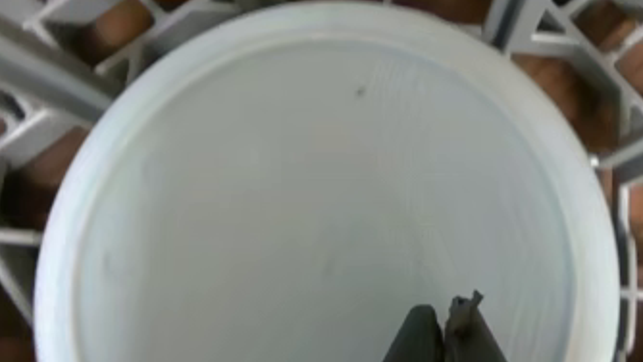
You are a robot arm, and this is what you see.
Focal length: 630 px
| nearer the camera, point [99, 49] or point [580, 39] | Point [580, 39]. |
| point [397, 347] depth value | 8 centimeters. |
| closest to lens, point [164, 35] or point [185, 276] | Point [185, 276]. |
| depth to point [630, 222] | 19 centimeters. |
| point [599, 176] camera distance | 18 centimeters. |
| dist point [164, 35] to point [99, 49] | 3 centimeters. |
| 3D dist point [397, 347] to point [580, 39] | 14 centimeters. |
